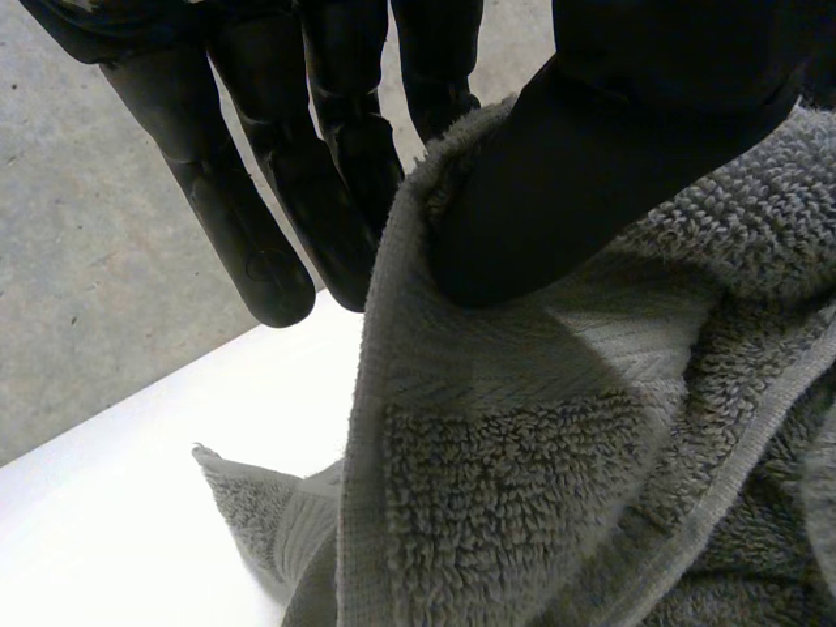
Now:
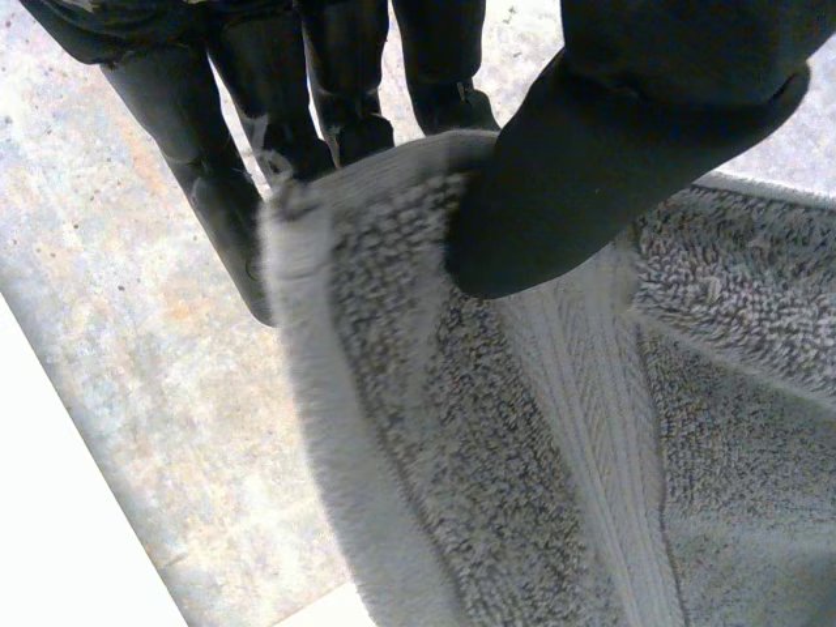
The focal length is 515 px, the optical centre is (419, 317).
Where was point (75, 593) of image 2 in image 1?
out of view
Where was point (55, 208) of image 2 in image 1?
out of view
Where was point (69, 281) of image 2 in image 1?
out of view
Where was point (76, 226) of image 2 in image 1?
out of view
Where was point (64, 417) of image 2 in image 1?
out of view
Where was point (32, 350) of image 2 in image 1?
out of view
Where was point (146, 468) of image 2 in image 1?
out of view
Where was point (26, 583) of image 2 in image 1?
out of view
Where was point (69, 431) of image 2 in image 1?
out of view
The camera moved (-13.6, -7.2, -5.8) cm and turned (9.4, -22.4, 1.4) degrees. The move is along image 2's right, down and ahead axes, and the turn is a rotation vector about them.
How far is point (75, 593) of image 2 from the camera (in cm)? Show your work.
Same point in image 1: out of view, so can't triangulate
Depth by eye ≈ 50.8 cm
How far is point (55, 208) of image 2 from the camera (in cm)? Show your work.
Same point in image 1: out of view, so can't triangulate
Depth by eye ≈ 62.7 cm
